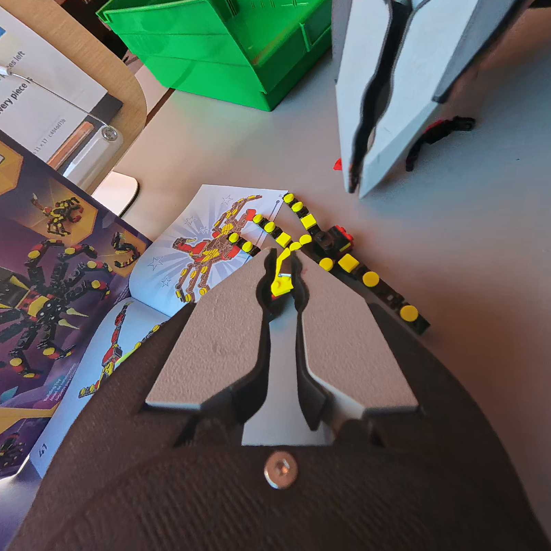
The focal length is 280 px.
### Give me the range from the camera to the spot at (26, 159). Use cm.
about 16.5 centimeters

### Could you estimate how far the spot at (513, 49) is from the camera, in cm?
about 20.1 centimeters

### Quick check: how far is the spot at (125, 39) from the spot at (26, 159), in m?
about 0.328 meters

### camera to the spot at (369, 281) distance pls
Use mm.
about 142 millimeters

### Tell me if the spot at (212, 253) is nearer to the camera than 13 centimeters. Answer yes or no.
no

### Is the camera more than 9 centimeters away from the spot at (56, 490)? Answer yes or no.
no

